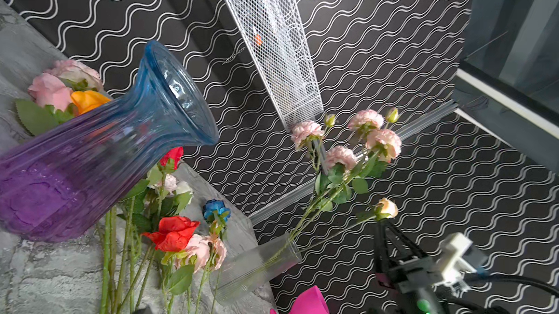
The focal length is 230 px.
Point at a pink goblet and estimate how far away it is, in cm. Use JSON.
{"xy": [309, 309], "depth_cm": 69.4}
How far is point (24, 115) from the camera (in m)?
0.282
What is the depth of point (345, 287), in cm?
78.4
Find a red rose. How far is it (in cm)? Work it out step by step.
Location: (177, 228)
Edges: (161, 219), (187, 244)
Size in the image = sqrt((187 - 161)^2 + (244 - 219)^2) = 36 px
Actual size: about 5.3 cm
Distance from the camera = focal length * actual size / size in the image = 230 * 5.3 / 36 = 33.9 cm
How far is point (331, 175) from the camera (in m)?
0.519
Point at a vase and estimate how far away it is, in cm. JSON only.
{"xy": [56, 183], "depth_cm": 21.4}
